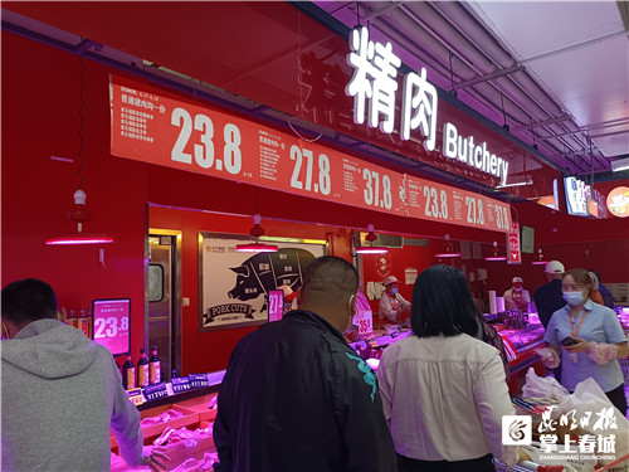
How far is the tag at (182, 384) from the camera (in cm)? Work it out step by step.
Opposite edges: (171, 386), (190, 382)
True size ≈ 11.3 cm
Size in the image = √((190 - 171)² + (386 - 382)²) = 19 px
Focal length ≈ 450 px
Depth = focal length × true size / size in the image = 450 × 11.3 / 19 = 267.6 cm
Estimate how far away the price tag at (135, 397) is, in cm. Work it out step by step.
Opposite edges: (133, 389), (139, 405)
True size ≈ 9.4 cm
Size in the image = √((139 - 133)² + (405 - 389)²) = 17 px
Depth = focal length × true size / size in the image = 450 × 9.4 / 17 = 248.8 cm
